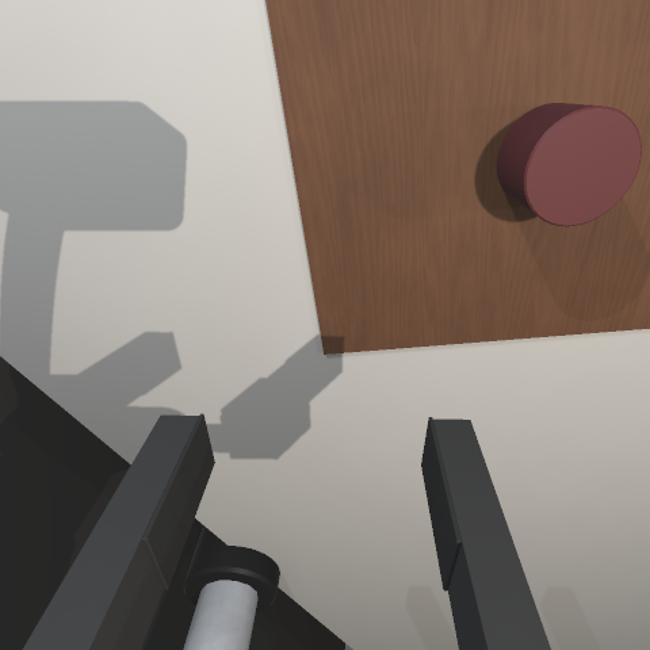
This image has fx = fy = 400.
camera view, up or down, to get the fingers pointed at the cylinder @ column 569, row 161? up
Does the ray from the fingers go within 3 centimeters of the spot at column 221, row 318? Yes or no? no
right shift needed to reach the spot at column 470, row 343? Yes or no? yes
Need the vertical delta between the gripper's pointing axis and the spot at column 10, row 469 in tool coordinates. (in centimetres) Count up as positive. -21.0
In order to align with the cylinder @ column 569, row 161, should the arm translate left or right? right
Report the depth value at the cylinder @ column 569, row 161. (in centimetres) 16.6
